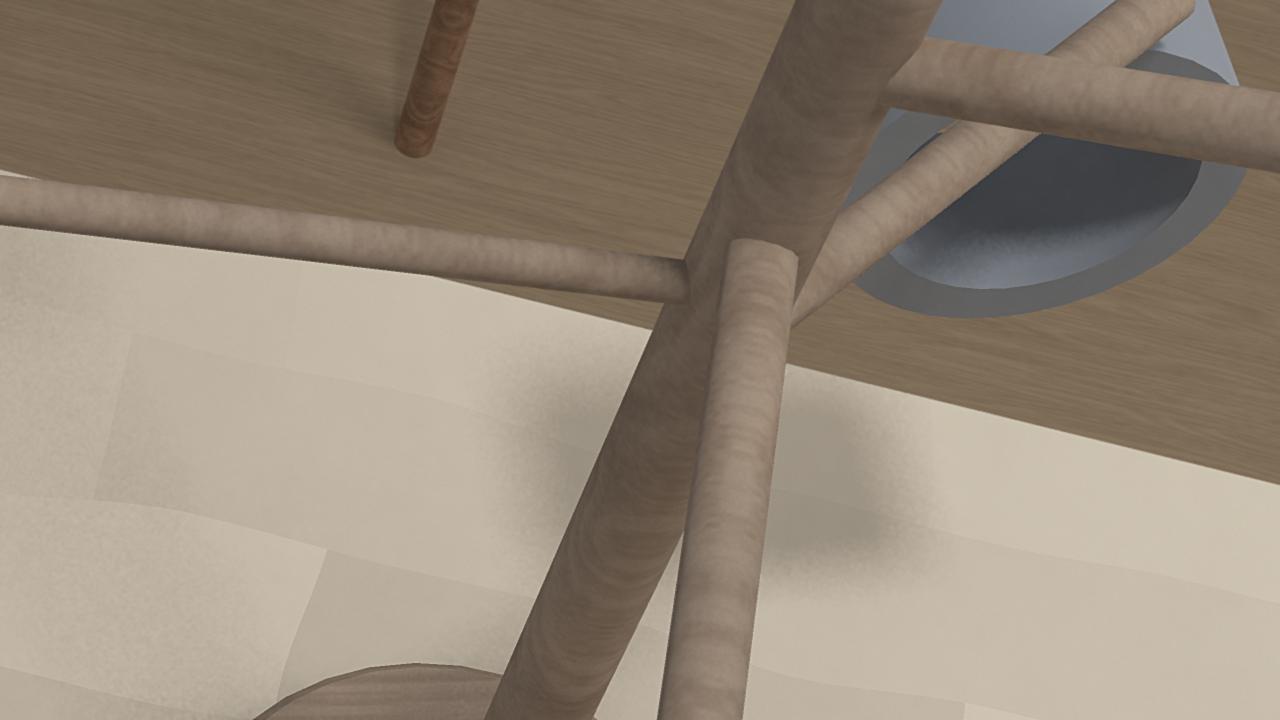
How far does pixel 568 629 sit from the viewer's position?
26.27 inches

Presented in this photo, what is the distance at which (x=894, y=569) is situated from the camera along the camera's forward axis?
2.969ft

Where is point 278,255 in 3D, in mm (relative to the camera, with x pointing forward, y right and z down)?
(550, -64, -18)

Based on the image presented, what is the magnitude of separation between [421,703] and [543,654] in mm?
151

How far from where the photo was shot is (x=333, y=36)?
225.1cm

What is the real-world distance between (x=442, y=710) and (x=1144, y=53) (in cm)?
26.7

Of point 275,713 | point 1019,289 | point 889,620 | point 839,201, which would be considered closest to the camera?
point 839,201

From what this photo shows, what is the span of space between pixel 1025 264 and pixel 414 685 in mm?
201

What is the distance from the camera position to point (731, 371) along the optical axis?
0.539 m

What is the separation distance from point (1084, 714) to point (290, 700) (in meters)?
0.232

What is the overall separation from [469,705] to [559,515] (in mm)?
80

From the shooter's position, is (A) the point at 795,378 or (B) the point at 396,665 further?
(A) the point at 795,378

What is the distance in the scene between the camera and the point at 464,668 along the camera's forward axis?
834mm

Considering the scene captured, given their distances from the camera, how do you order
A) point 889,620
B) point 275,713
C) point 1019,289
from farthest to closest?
point 889,620 → point 275,713 → point 1019,289

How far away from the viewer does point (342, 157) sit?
7.175ft

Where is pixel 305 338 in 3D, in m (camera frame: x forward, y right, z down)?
(0.900, -0.096, -0.006)

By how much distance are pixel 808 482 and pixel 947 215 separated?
176mm

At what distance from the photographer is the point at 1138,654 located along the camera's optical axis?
909 mm

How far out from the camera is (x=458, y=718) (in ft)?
2.699

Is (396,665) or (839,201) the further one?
(396,665)

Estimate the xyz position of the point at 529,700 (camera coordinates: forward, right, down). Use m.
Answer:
(0.692, -0.024, 0.075)

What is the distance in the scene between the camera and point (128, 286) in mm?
895
